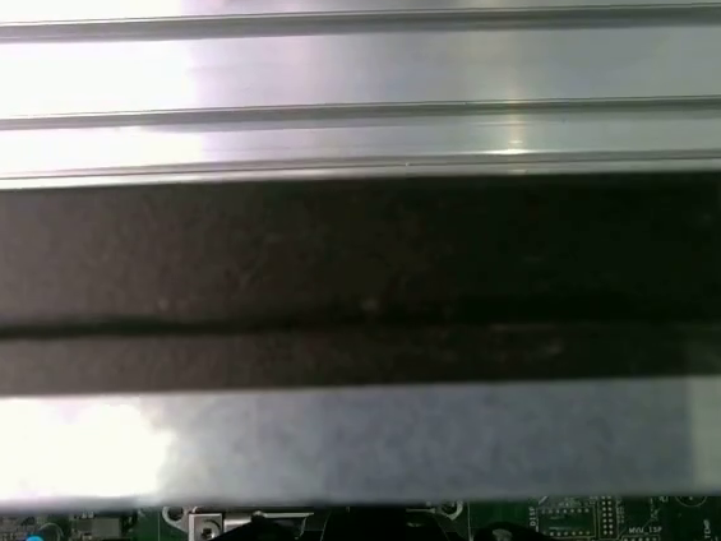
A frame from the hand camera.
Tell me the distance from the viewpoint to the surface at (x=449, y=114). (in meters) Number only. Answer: 0.212
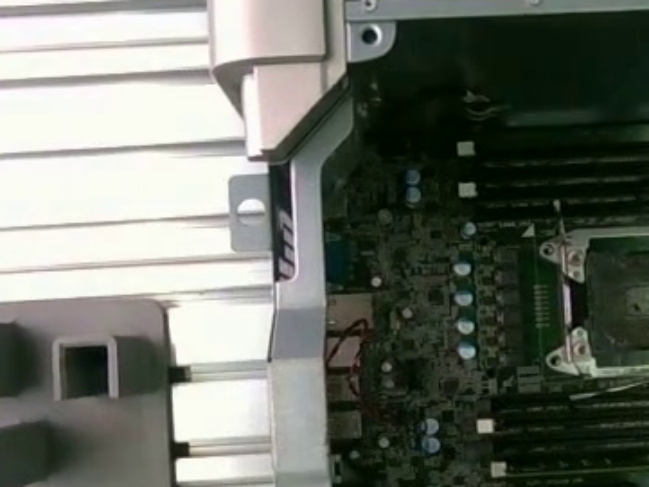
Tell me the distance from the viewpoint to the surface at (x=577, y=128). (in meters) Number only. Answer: 0.358
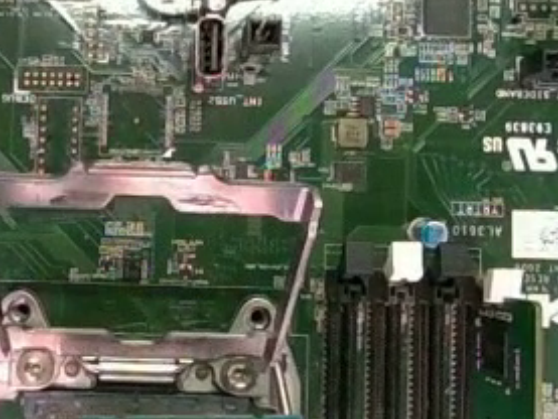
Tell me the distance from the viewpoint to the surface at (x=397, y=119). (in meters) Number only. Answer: 0.198
